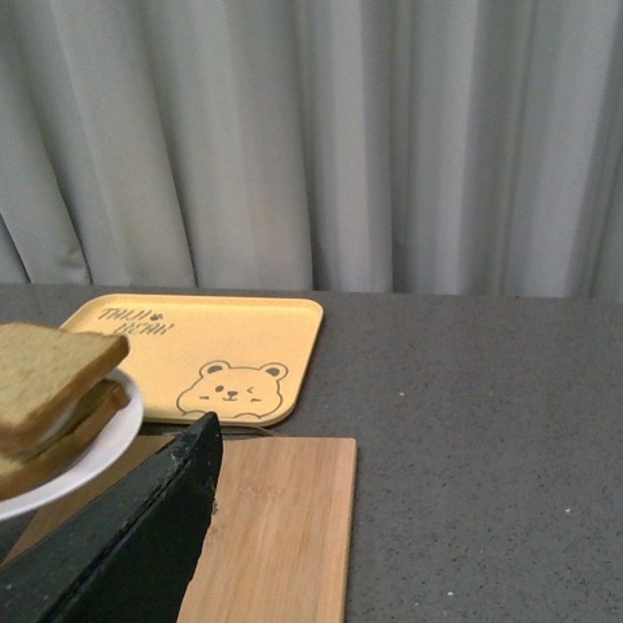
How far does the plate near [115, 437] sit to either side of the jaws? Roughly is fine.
20 centimeters to the left
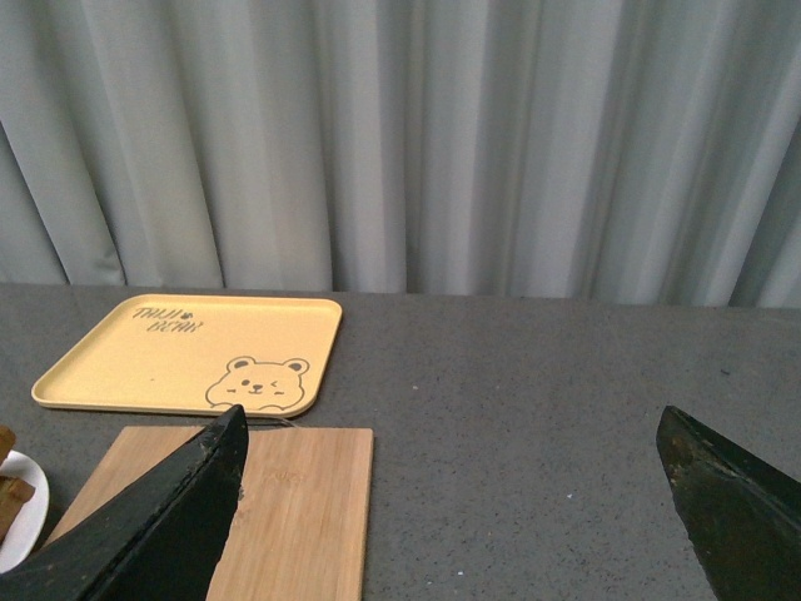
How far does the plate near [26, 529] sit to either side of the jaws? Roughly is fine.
30 centimeters to the left
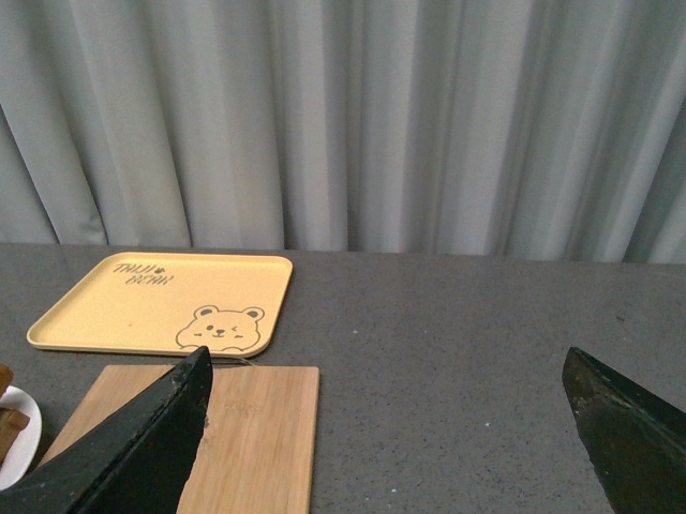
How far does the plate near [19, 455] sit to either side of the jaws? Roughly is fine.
30 centimeters to the left
